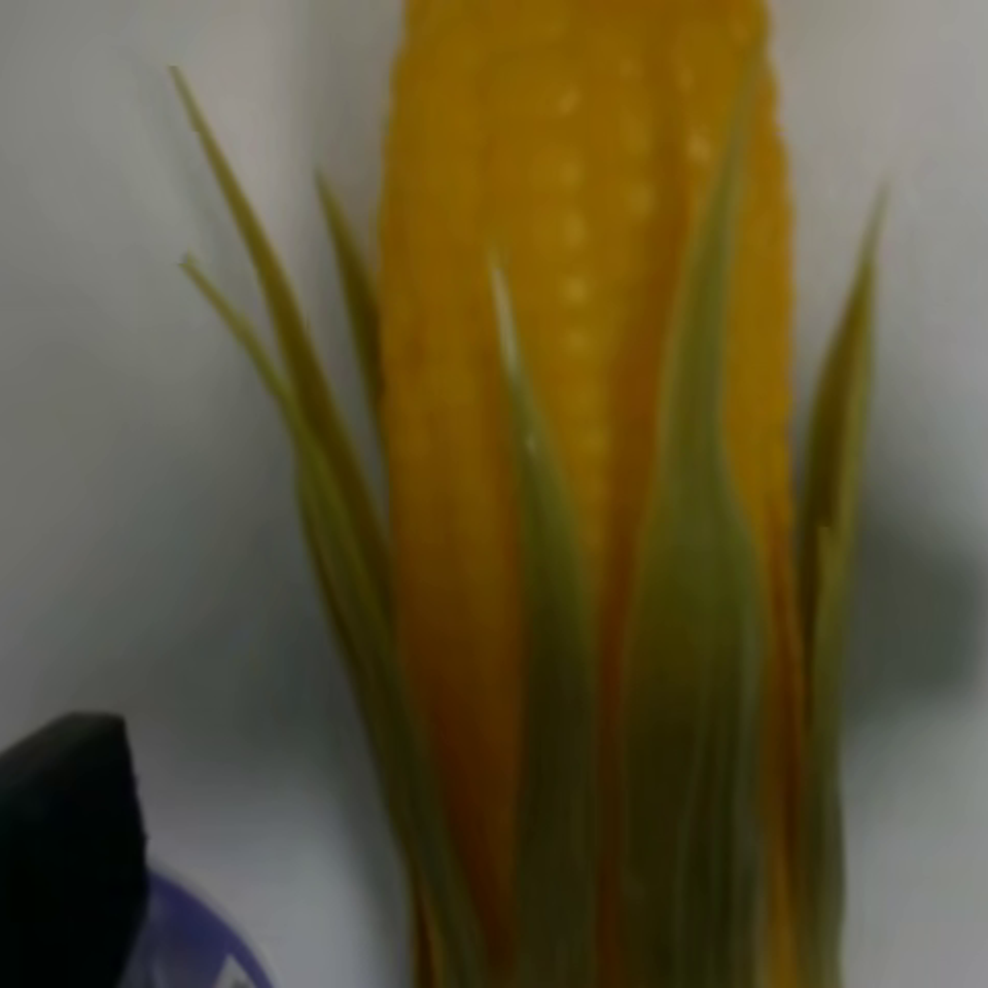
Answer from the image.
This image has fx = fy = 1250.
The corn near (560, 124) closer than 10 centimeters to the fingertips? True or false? true
